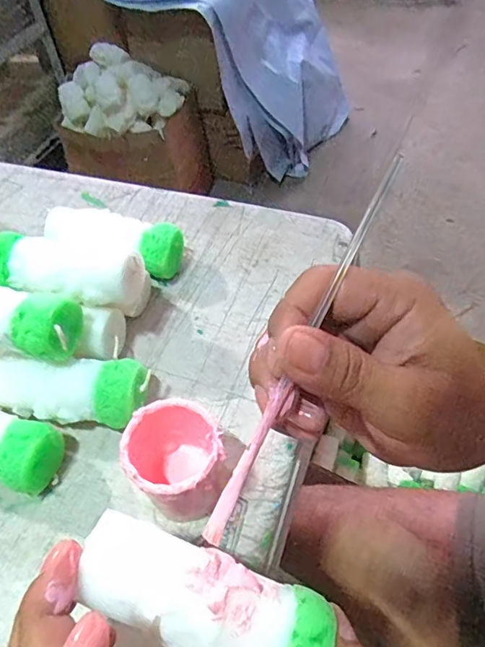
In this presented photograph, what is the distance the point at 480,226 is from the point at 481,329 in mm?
364

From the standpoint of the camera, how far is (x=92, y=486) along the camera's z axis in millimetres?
304

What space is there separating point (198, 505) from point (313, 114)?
164.6 centimetres

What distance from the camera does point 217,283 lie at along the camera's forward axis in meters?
0.399

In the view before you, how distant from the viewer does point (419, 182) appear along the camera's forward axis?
5.270 feet

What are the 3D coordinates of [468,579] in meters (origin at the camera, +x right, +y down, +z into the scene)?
(0.213, 0.242, 0.464)

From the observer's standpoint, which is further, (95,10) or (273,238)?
(95,10)

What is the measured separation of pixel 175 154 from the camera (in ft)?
4.488

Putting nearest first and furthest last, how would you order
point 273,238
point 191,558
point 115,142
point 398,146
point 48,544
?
point 191,558 → point 48,544 → point 273,238 → point 115,142 → point 398,146

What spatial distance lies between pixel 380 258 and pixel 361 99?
2.653 feet

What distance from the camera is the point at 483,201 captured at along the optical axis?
1.545 meters

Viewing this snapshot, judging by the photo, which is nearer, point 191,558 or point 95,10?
point 191,558

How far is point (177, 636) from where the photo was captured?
186mm

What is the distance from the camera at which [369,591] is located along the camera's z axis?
489mm

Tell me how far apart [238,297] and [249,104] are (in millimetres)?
1295

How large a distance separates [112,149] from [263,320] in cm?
118.3

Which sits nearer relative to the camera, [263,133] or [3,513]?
[3,513]

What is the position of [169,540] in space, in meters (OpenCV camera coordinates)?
(-0.031, 0.092, 0.208)

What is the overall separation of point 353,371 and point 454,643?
0.414 metres

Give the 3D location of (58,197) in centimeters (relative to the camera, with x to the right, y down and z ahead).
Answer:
(-18.1, -12.4, 48.3)

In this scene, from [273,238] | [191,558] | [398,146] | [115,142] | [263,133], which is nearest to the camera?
[191,558]

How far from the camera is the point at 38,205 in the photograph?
1.568 ft

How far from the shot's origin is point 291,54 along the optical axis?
1624 millimetres
